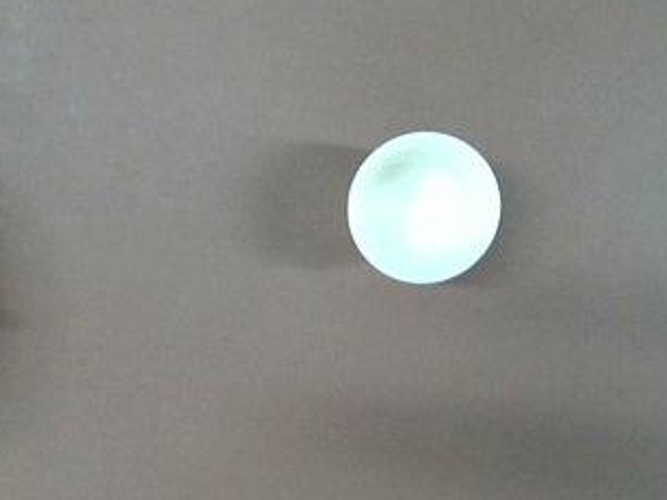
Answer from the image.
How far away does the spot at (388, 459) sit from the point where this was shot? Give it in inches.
21.0 in
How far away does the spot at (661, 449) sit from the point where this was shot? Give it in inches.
21.3 in
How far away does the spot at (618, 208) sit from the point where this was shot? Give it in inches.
20.8 in
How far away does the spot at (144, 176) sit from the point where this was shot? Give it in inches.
20.2 in
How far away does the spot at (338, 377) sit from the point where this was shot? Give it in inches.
20.8 in
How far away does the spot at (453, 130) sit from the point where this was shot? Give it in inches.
20.5 in
